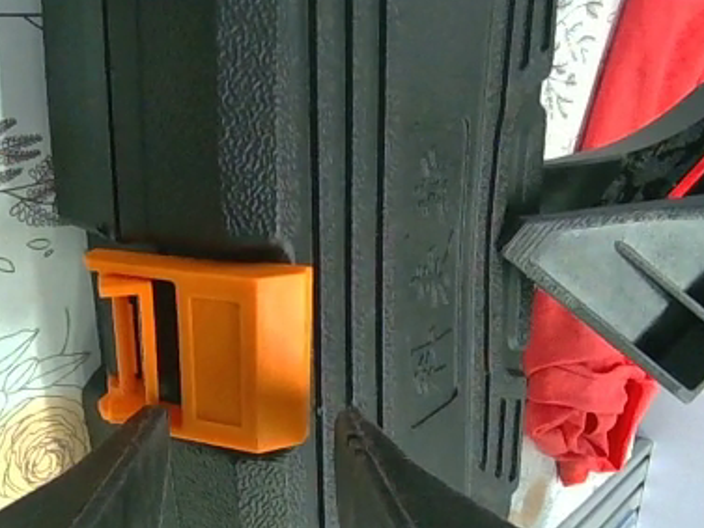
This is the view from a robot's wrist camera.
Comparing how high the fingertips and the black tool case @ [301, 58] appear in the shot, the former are lower.
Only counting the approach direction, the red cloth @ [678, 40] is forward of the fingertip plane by 32.2 cm.
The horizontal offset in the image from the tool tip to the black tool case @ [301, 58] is 1.0 cm to the right.
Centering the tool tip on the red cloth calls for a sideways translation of 24.8 cm to the right.
